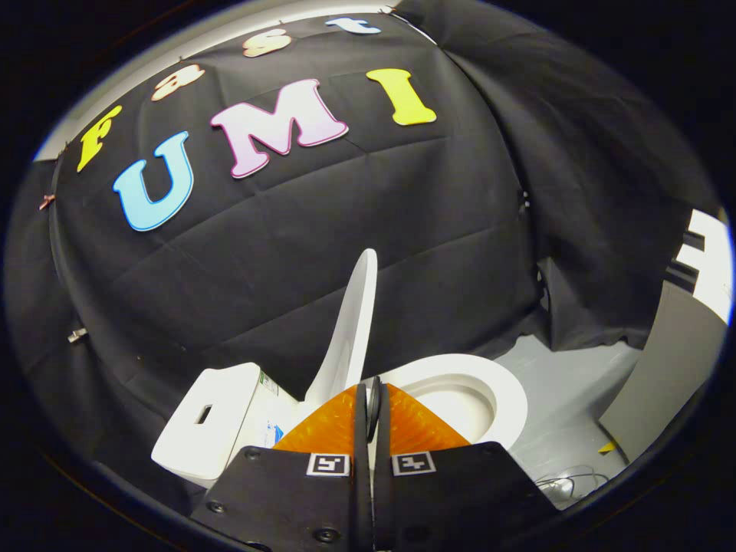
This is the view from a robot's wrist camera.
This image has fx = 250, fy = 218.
The estimated distance from the open bowl @ (487, 391) to pixel (217, 271) is 29 inches.
The estimated distance from pixel (413, 300) to pixel (453, 253) is 8 inches.
The estimated distance from pixel (530, 214) to pixel (461, 124) is 19 inches.
The estimated distance from pixel (511, 441) to pixel (349, 182) is 30 inches.
The scene depth at the open bowl @ (487, 391) is 15 inches.
